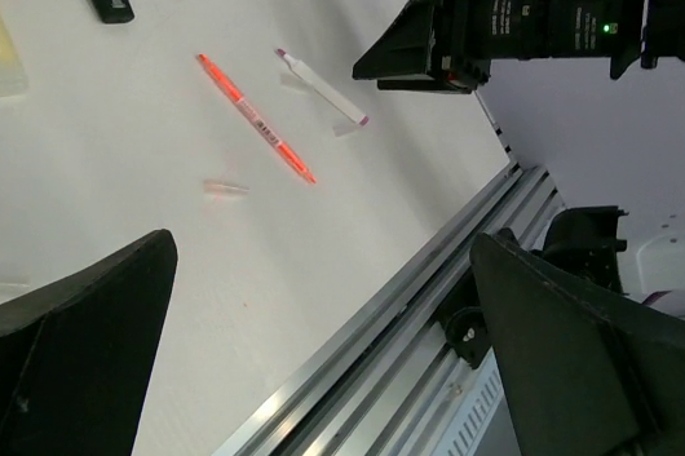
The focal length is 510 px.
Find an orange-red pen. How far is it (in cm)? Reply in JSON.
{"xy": [226, 87], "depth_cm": 39.5}
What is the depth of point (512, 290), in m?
0.120
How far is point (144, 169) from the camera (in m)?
0.327
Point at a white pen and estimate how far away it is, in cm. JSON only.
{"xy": [304, 74], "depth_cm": 46.4}
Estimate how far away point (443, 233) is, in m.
0.546
